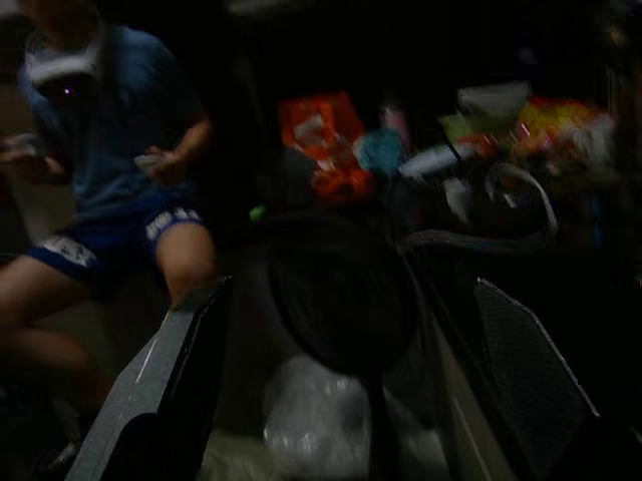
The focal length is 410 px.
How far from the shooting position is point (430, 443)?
116.7 centimetres

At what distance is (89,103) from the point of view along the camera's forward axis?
3.276 feet

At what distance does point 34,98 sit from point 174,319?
119.1 cm

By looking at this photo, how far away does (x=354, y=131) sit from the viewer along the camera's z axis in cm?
133.4

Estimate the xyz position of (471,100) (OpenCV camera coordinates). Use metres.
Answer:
(0.437, -0.378, 1.178)

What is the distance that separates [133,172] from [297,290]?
0.545 m

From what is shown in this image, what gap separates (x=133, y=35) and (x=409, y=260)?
90.9 centimetres

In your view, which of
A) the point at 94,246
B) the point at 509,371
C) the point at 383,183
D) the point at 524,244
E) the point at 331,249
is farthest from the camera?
the point at 383,183

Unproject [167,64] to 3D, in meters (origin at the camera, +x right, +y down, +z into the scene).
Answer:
(-0.403, -0.438, 1.070)

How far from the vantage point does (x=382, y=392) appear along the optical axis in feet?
2.906

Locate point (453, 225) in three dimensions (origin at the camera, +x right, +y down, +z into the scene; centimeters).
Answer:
(19.3, -0.8, 59.2)

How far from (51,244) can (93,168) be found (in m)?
0.208

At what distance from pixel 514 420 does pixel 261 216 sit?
1.096m

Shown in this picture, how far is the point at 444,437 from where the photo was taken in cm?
89.6

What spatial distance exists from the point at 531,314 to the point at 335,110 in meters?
1.288

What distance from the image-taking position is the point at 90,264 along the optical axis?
99.3 cm

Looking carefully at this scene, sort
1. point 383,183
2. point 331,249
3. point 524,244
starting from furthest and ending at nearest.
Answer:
point 383,183 > point 331,249 > point 524,244

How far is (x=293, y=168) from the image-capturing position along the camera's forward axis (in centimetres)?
110.8

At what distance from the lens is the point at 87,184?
1033 millimetres

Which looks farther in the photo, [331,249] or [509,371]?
[331,249]

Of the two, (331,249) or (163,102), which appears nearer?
(331,249)

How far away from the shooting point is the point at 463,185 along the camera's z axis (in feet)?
1.994

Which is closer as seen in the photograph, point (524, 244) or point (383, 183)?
point (524, 244)
